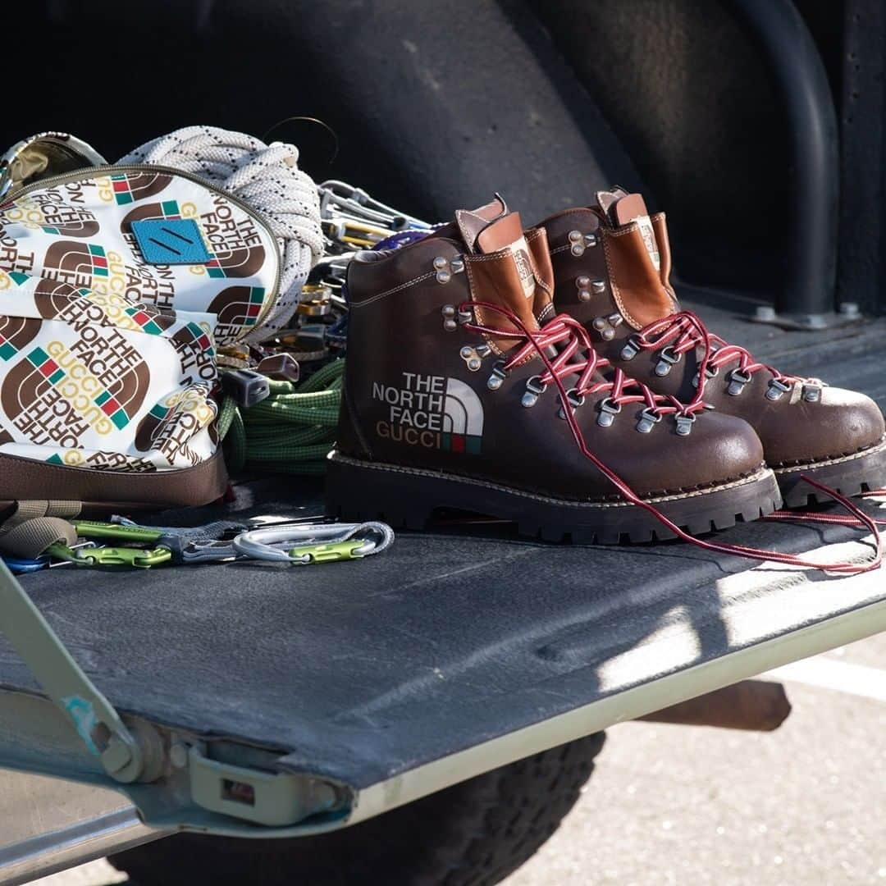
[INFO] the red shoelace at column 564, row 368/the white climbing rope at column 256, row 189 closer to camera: The red shoelace.
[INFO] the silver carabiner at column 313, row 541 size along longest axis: 0.10 m.
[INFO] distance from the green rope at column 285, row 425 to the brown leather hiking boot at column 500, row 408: 0.25 m.
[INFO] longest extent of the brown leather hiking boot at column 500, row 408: 0.28 m.
